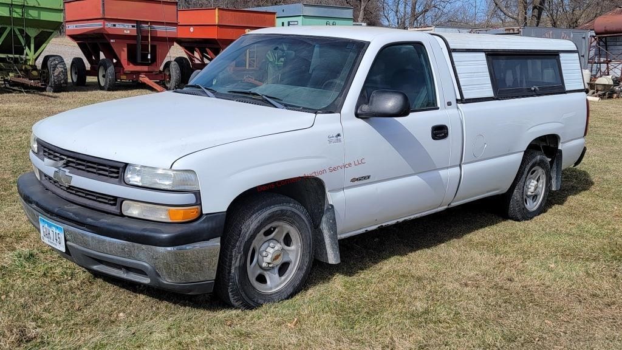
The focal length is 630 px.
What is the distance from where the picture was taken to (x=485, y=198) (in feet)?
20.8

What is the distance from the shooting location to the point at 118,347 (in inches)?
138

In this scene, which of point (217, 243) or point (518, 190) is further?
point (518, 190)

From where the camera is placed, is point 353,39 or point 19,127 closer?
point 353,39

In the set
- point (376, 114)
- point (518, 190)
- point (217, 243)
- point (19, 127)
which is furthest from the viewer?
point (19, 127)

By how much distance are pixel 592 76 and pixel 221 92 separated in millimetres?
22847

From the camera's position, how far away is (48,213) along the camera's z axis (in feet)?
12.5

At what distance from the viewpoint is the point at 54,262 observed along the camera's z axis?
14.9 feet

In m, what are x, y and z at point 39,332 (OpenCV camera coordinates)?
(-1.57, 0.91, 3.65)

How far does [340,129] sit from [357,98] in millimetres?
294

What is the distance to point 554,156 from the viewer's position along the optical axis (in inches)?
263

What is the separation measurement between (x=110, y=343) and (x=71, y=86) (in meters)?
14.9

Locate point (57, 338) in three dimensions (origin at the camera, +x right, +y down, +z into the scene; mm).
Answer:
(-1447, 930, 3598)

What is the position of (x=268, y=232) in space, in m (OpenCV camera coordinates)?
(-0.27, 0.37, 4.07)

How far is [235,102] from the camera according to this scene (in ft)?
14.7

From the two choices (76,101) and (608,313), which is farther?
(76,101)

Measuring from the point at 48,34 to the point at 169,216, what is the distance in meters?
13.4

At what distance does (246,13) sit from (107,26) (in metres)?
4.26

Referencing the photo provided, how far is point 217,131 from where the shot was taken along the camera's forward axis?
374cm

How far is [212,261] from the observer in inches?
144

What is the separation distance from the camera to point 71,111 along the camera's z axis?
177 inches

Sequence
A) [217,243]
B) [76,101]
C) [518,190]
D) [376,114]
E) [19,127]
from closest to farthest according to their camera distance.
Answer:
[217,243], [376,114], [518,190], [19,127], [76,101]

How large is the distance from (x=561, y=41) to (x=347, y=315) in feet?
14.0
